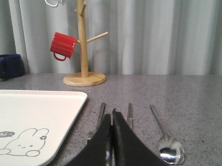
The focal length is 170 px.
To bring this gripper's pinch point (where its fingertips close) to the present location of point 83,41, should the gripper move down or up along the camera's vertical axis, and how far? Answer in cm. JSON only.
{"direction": "up", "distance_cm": 15.3}

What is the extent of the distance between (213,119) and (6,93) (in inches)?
20.24

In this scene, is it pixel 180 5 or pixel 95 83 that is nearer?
pixel 95 83

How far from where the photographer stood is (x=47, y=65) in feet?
2.35

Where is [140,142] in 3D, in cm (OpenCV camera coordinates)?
(1.4, 2.9, 7.7)

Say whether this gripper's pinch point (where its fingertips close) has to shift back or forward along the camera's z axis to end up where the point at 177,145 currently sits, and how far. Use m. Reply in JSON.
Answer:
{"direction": "forward", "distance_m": 0.152}

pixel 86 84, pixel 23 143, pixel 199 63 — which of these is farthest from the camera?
pixel 199 63

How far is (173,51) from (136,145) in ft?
2.06

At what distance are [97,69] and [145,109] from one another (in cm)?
34.2

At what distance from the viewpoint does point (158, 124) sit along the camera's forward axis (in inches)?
13.00

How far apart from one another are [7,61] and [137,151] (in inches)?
26.20

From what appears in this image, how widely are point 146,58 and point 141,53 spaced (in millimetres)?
26

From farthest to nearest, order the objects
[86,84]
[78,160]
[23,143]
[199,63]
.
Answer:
[199,63] → [86,84] → [23,143] → [78,160]

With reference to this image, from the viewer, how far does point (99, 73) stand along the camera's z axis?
637mm

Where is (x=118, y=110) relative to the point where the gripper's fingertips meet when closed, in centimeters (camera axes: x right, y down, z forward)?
(1.6, 3.9, 27.2)

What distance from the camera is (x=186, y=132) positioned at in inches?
12.00

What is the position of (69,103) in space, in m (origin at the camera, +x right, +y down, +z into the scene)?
(-0.099, 0.060, 0.417)

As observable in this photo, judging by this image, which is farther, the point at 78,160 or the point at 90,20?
the point at 90,20

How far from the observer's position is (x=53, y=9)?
24.86 inches

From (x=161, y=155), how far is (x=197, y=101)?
0.793 feet

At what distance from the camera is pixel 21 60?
2.281ft

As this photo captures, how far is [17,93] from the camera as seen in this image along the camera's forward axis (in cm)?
47.5

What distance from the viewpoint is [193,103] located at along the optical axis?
420mm

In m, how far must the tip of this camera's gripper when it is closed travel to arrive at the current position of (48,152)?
0.19

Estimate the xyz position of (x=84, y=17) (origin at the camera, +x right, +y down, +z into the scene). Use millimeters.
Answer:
(-81, -196, 545)

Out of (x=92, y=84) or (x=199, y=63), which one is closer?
(x=92, y=84)

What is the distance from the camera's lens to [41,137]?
29.1 cm
